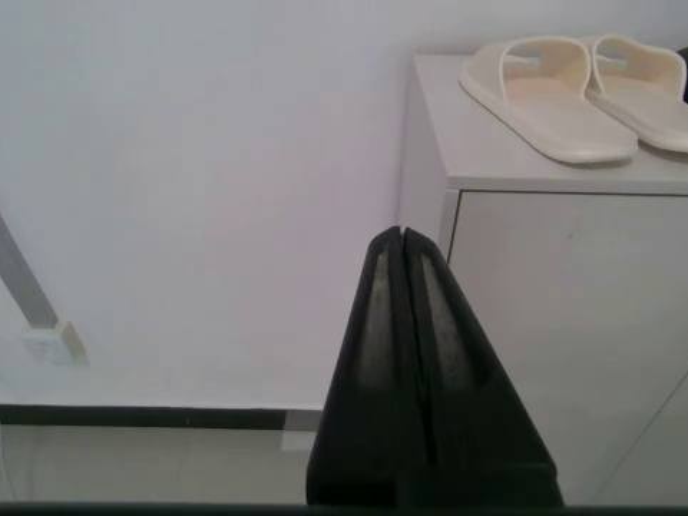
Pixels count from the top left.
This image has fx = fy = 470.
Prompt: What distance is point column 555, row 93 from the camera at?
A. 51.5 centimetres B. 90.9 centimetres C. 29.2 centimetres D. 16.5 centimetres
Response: C. 29.2 centimetres

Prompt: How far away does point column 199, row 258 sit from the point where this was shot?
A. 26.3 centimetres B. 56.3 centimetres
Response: B. 56.3 centimetres

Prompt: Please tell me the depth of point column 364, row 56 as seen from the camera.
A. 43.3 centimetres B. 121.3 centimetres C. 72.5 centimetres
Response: A. 43.3 centimetres

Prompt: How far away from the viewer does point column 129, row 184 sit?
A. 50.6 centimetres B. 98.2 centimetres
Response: A. 50.6 centimetres

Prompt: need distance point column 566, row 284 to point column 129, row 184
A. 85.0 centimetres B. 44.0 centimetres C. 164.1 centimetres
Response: B. 44.0 centimetres

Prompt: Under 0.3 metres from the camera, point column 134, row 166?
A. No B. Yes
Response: A. No

